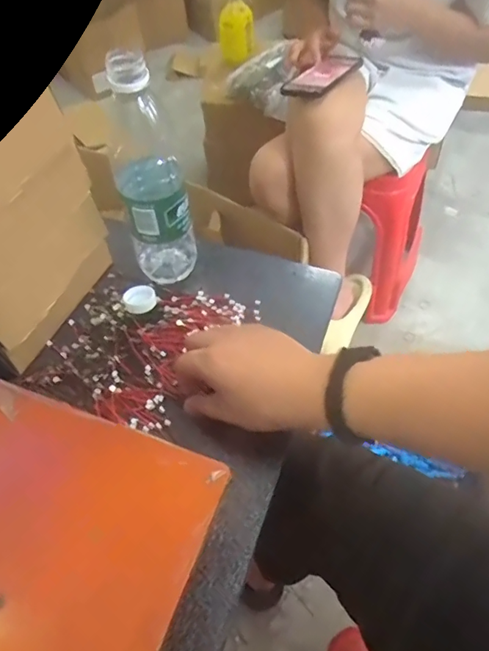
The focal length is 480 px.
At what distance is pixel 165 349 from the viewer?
466 mm

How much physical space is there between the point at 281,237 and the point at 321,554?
612 mm

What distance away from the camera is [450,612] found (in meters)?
0.464

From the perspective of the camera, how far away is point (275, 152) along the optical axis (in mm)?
847

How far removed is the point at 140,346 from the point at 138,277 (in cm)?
9.3

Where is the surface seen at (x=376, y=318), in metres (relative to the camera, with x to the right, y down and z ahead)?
(0.354, -0.018, 1.290)

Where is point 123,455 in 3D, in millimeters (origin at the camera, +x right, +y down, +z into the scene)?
(-76, 81, 302)

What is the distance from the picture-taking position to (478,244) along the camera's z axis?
140.0cm

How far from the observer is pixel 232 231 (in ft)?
3.390

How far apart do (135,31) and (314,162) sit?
1574 mm

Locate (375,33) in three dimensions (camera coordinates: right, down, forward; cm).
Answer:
(21.7, -48.4, 80.5)

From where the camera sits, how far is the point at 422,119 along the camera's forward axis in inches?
36.72

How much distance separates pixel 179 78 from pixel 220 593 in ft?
6.876

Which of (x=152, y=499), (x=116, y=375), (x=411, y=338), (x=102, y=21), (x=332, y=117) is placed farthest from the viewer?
(x=102, y=21)

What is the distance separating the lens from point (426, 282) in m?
1.343

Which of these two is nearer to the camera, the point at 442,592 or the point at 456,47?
the point at 442,592

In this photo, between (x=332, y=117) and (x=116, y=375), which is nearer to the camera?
(x=116, y=375)

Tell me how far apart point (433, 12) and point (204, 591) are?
93.8cm

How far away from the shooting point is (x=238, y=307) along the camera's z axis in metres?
0.498

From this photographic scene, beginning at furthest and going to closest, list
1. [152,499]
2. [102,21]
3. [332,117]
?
[102,21] > [332,117] > [152,499]

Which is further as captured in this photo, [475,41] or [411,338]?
[411,338]

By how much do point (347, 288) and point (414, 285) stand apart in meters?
0.373

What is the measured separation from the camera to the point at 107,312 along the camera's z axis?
19.58 inches
